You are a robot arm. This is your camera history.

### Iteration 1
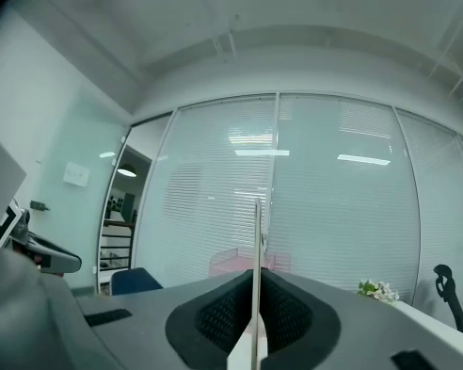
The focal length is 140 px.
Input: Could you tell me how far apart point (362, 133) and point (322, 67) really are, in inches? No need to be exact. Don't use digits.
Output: Forty-one inches

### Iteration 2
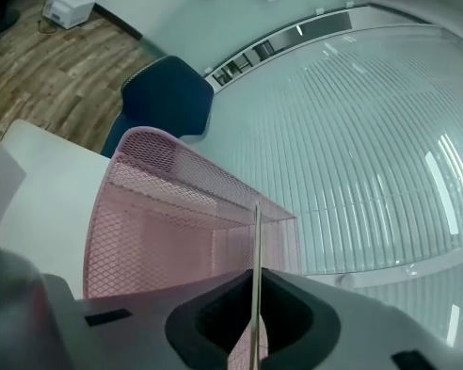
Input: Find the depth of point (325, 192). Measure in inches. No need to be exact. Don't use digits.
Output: Twelve inches
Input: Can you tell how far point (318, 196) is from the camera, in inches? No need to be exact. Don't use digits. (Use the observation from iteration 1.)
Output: Thirty inches
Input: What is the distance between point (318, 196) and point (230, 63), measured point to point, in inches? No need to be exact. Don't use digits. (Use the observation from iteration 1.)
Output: Eighty-three inches

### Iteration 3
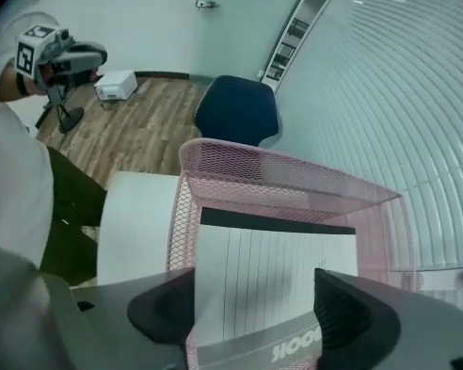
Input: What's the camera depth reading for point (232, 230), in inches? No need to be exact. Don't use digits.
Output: Five inches
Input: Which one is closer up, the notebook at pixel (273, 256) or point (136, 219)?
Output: The notebook at pixel (273, 256)
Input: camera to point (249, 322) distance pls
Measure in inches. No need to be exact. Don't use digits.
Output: Three inches
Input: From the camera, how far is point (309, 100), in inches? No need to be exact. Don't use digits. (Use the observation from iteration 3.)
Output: Twenty inches
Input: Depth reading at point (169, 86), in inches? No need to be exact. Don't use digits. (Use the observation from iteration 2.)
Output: Twenty-two inches
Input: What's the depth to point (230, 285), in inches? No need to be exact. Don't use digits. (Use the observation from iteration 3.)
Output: Four inches
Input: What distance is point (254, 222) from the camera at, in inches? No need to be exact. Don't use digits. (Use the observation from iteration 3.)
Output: Five inches
